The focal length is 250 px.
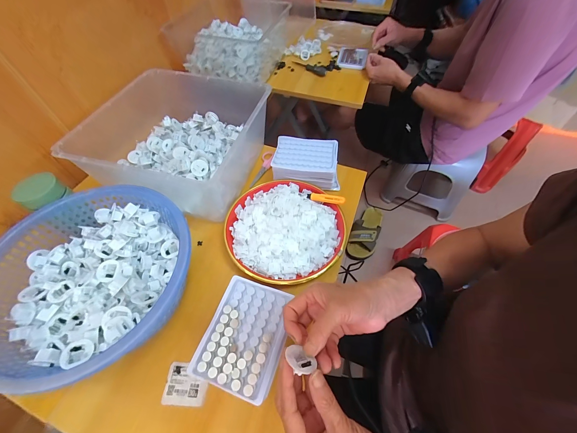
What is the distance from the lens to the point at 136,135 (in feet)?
1.960

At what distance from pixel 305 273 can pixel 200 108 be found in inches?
18.19

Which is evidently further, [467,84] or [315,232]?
[467,84]

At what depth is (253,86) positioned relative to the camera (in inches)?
20.66

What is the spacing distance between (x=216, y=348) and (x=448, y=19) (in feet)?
6.931

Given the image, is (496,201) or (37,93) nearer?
(37,93)

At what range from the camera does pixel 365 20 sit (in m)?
1.111

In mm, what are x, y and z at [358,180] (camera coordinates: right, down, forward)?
(165, -85, 580)

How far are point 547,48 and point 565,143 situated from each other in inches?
36.33

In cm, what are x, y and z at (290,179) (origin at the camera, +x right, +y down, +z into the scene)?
(0.5, -7.9, 51.8)

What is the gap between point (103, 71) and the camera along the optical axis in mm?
579

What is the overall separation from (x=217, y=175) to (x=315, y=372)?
293 mm

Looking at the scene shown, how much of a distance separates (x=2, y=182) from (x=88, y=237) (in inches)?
9.12

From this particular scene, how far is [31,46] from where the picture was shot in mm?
453

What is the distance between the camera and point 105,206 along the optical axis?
42.2cm

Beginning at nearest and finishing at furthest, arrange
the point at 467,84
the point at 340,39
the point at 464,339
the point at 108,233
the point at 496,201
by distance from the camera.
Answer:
1. the point at 464,339
2. the point at 108,233
3. the point at 467,84
4. the point at 340,39
5. the point at 496,201

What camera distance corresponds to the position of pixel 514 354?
190mm

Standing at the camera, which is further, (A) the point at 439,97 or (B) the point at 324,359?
(A) the point at 439,97

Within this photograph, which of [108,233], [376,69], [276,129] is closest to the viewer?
[108,233]

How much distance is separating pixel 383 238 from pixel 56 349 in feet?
3.788

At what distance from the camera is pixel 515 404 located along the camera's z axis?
182 mm

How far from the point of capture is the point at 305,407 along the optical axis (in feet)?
0.814

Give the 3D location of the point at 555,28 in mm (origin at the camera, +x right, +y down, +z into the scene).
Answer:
(512, -360, 471)
